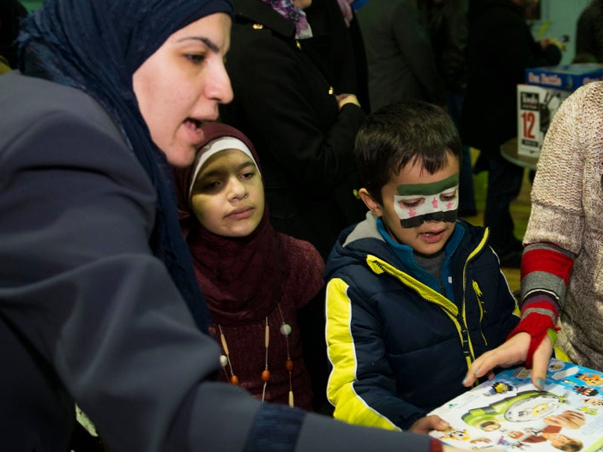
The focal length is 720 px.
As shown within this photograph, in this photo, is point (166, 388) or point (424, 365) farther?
point (424, 365)

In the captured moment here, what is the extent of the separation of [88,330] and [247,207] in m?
0.96

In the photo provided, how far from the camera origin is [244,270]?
165 cm

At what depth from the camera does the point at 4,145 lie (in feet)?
2.37

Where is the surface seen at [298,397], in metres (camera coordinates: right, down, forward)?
(0.00, 0.40, 1.71)

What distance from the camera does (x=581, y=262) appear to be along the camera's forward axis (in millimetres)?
1442

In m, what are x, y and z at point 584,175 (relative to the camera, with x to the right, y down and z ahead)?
(0.57, -0.10, 1.38)

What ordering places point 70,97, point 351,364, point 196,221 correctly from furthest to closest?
point 196,221 → point 351,364 → point 70,97

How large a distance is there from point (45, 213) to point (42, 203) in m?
0.01

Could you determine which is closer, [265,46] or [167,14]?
[167,14]

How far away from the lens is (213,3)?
0.94m

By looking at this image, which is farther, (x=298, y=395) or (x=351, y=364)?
(x=298, y=395)

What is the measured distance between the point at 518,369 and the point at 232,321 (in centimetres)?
67

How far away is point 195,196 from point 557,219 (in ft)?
2.56

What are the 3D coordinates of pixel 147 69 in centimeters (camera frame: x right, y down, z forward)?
(-19, -20, 94)

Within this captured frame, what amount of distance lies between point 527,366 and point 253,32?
1170mm

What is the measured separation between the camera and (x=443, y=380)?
1.45 m

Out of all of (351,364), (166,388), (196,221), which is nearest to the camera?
(166,388)

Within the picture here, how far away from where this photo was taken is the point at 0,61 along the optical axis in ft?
11.9

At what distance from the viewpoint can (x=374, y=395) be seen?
134 centimetres

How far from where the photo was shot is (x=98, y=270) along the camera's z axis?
26.5 inches

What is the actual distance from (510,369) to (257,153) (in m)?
1.04

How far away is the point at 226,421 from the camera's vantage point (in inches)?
27.4
